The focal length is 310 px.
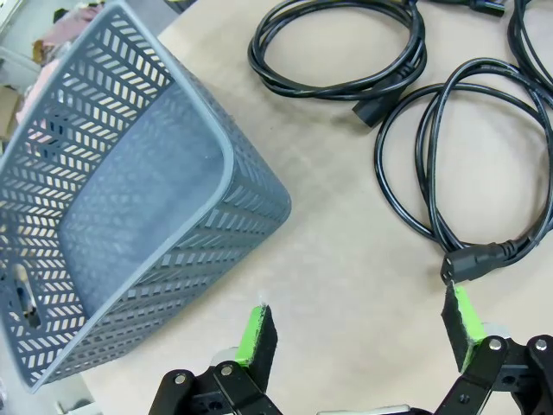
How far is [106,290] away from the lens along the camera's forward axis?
1.041 feet

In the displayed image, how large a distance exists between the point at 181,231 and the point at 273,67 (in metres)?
0.21

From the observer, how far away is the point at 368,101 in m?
0.22

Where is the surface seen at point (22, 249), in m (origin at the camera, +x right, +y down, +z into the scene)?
(-0.312, 0.045, 0.292)

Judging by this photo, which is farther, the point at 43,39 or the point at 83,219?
the point at 43,39

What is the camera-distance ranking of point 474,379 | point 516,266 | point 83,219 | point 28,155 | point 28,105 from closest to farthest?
point 474,379 → point 516,266 → point 28,155 → point 83,219 → point 28,105

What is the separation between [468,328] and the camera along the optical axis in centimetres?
9.1

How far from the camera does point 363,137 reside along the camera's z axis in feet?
0.80

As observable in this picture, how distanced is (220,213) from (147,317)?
13.4 centimetres

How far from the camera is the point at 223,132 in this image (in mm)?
140

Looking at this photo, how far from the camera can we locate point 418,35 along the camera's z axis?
0.21 m

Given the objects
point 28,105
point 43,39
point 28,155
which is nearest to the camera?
point 28,155

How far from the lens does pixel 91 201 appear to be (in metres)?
0.34

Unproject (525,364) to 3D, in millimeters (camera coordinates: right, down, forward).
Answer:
(82, 50, 70)

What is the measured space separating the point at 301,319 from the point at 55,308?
0.925 ft

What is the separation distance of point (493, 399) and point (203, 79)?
1.358 ft

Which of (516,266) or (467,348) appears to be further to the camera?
(516,266)

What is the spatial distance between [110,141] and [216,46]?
0.531 ft

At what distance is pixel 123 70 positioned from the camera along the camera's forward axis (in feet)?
0.85

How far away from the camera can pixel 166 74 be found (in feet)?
0.97

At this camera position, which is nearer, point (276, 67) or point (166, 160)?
point (276, 67)

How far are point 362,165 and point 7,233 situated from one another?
408 mm

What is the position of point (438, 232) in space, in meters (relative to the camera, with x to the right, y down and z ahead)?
(0.117, 0.014, 0.206)
